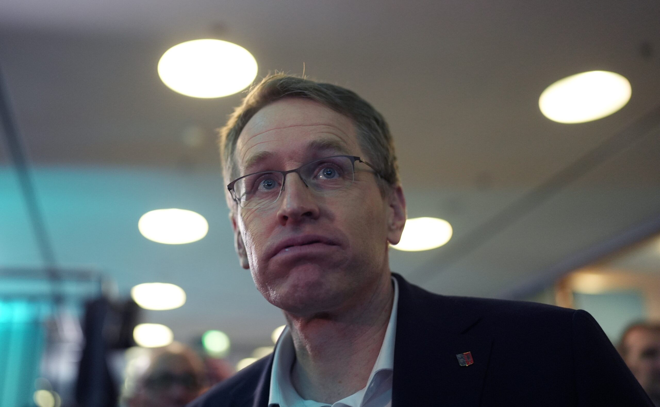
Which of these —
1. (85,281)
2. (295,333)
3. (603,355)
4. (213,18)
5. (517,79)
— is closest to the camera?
(603,355)

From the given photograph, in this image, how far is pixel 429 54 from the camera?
357 centimetres

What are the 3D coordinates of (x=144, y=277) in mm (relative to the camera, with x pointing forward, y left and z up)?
(8398, 2775, -1111)

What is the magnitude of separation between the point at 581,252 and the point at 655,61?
4380 mm

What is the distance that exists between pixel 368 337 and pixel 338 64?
254 cm

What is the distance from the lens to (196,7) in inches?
124

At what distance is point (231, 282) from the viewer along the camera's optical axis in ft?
28.3

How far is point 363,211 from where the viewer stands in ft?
4.60

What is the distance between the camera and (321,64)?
143 inches

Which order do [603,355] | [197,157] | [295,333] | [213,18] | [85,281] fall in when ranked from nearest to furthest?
1. [603,355]
2. [295,333]
3. [213,18]
4. [197,157]
5. [85,281]

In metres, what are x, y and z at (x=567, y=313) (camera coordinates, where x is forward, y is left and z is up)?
(1.24, -0.53, -0.24)

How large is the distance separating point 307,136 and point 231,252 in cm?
598

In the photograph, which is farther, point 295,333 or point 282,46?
point 282,46

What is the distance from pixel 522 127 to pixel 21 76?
11.9 feet

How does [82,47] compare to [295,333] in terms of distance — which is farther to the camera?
[82,47]

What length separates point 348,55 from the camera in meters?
3.56

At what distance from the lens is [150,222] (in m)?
5.48

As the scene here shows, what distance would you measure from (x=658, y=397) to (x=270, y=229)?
2.10m

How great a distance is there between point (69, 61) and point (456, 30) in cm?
244

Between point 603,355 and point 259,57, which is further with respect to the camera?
point 259,57

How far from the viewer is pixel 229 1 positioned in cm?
311

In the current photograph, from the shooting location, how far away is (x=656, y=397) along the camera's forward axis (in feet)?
8.17

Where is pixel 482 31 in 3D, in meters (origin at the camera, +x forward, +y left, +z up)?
(3.35, -0.91, 1.03)
